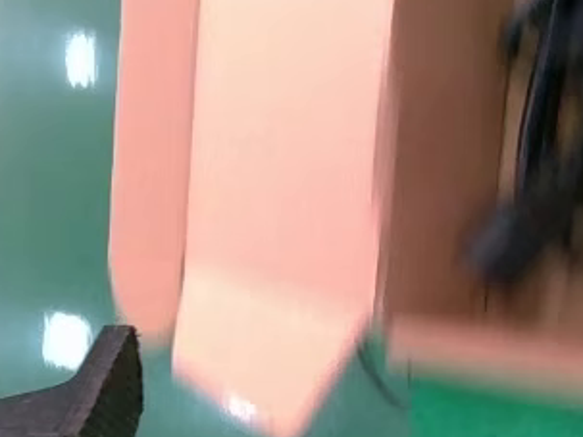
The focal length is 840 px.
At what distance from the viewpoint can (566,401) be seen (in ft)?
0.894

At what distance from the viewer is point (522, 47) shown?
0.967ft

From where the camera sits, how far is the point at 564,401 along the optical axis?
27.3cm

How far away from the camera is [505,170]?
0.301 metres
